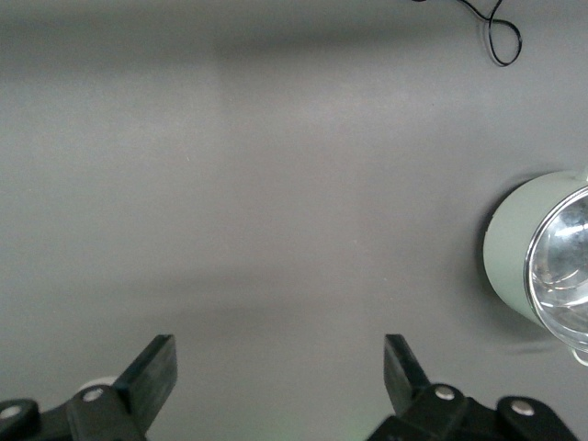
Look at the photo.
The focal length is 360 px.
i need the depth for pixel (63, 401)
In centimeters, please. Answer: 65.7 cm
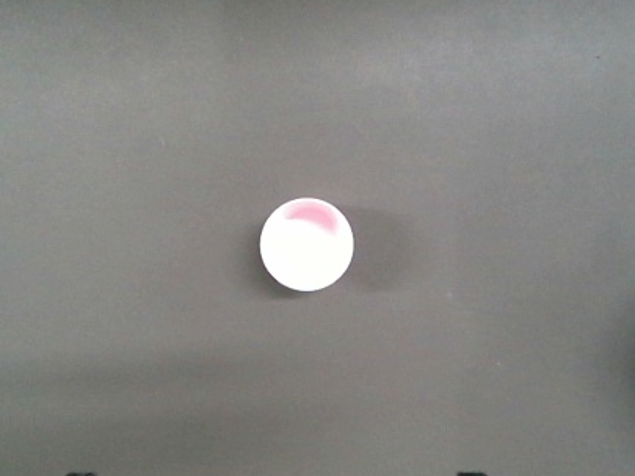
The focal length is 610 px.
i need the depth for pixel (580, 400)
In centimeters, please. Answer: 59.8 cm
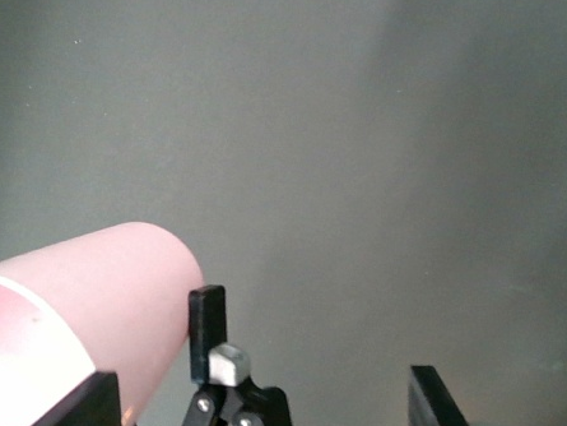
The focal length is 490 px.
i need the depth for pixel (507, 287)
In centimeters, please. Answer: 60.1 cm
